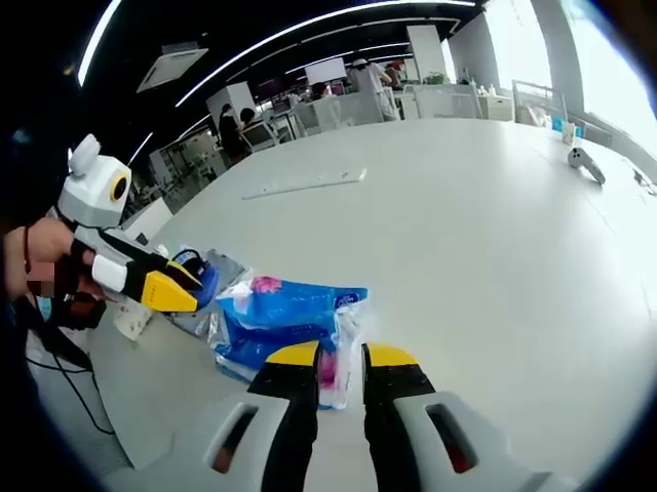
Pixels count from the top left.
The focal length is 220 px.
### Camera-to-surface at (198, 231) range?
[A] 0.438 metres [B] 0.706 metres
[A]

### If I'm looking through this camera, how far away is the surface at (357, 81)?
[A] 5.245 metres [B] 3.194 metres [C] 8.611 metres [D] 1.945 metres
[D]

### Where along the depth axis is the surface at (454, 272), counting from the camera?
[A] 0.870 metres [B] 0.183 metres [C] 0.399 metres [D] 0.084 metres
[B]

